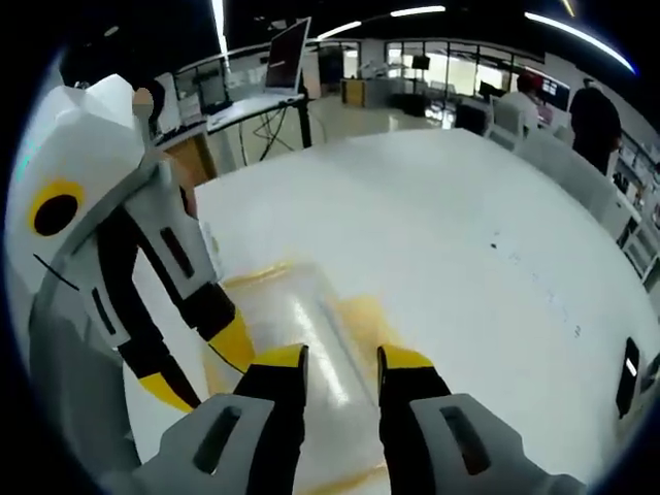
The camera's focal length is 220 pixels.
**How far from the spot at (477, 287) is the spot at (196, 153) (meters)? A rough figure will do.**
Approximately 1.92 m.

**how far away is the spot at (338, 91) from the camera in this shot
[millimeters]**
That's 4260 mm.

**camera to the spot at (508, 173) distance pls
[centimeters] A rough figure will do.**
That's 46 cm.

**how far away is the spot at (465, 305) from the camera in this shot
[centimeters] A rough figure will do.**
22 cm or so.

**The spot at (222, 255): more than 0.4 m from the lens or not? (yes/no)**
No

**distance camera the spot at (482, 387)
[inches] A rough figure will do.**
6 in.

